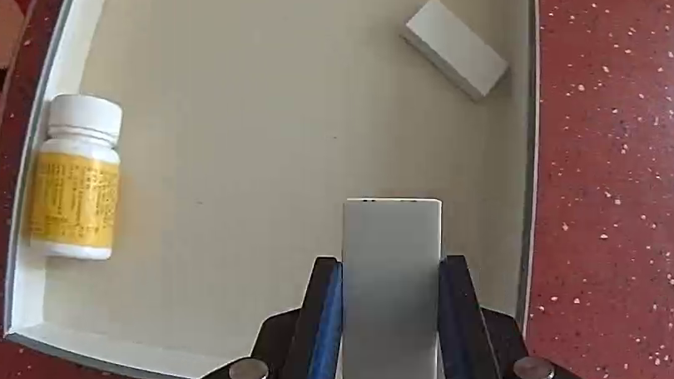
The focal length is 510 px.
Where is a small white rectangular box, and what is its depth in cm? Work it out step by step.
Position in the image: (453, 48)
Edges: (414, 13), (495, 86)
Apparent span = sqrt((495 - 414)**2 + (86 - 13)**2) = 109 px
Physical span ~ 5.1 cm
Depth = focal length * physical span / apparent span = 510 * 5.1 / 109 = 23.9 cm
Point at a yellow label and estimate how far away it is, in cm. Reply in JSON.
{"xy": [76, 180], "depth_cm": 16.5}
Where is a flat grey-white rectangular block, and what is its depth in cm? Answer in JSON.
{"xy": [390, 293], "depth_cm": 11.7}
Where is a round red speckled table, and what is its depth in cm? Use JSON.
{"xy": [632, 92], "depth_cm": 27.3}
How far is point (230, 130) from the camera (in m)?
0.215
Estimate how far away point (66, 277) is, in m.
0.185
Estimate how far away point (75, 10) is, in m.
0.186
